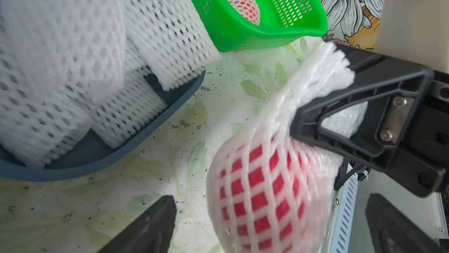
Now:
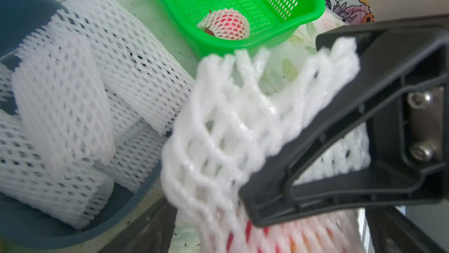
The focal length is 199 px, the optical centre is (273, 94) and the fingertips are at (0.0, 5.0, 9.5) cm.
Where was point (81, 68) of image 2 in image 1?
out of view
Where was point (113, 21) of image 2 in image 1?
out of view
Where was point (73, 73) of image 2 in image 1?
out of view
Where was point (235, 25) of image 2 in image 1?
[251, 12]
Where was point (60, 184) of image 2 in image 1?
[30, 106]
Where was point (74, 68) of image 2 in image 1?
out of view
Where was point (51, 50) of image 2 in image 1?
out of view
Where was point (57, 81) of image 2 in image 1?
out of view
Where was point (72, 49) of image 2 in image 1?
out of view
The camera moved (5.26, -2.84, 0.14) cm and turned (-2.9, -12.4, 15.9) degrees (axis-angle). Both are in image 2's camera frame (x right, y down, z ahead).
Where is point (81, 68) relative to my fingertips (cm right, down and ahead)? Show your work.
In image 1: out of view, so can't triangulate
Depth ≈ 16.0 cm
Right of the camera = (x − centre x) × depth / focal length = (81 − 273) × 16.0 / 199 = -15.4 cm
Down from the camera = (y − centre y) × depth / focal length = (68 − 94) × 16.0 / 199 = -2.1 cm
From the fingertips = (right, down, depth) − fingertips = (-15.4, -2.1, 16.0) − (0.0, 5.0, 9.5) = (-15.4, -7.1, 6.5) cm
Between the fingers? no
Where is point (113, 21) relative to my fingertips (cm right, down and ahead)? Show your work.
In image 1: out of view, so can't triangulate
Depth ≈ 18.9 cm
Right of the camera ≈ -15.3 cm
Down from the camera ≈ -6.5 cm
From the fingertips = (right, down, depth) − fingertips = (-15.3, -6.5, 18.9) − (0.0, 5.0, 9.5) = (-15.3, -11.5, 9.4) cm
Between the fingers? no
